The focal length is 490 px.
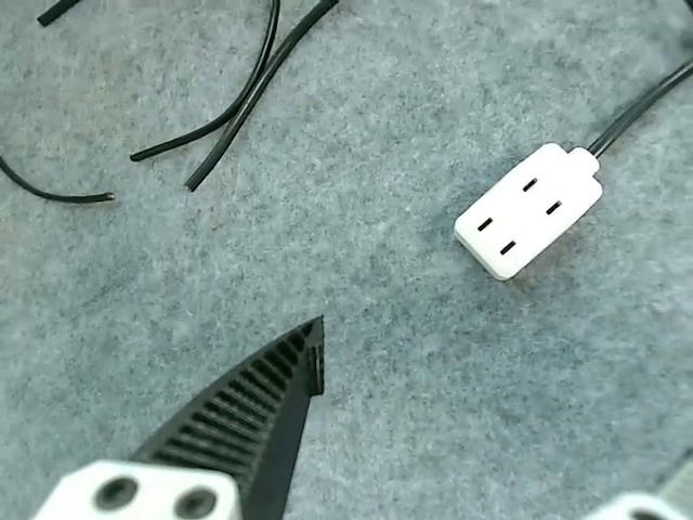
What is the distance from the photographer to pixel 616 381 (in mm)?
185

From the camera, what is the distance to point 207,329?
0.231 metres

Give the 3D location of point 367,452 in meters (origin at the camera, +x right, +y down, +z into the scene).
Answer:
(0.009, 0.081, 0.208)

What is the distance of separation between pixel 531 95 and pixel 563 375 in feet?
0.366

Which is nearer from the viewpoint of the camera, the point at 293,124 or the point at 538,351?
the point at 538,351

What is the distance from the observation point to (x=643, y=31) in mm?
189

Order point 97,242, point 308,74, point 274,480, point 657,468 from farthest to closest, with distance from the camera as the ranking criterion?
point 97,242
point 308,74
point 657,468
point 274,480

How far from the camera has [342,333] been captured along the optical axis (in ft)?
0.699

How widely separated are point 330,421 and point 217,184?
122mm

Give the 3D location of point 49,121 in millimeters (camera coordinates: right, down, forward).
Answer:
(-161, -75, 266)

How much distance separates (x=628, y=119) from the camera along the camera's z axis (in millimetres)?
184

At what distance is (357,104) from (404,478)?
162 millimetres

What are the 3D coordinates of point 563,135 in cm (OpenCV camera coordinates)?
(8.6, -4.9, 19.4)

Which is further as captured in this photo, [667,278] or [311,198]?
[311,198]

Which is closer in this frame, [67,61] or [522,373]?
[522,373]

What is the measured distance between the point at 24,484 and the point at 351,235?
0.218 meters

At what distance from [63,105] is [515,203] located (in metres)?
0.239

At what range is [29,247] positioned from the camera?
0.866ft

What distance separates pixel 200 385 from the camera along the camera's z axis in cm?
23.1

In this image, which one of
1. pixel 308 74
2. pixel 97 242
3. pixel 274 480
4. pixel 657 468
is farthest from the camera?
pixel 97 242

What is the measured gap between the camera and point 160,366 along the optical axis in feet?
0.778

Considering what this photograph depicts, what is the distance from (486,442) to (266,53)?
0.195 metres

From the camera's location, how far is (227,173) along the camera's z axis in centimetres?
23.4
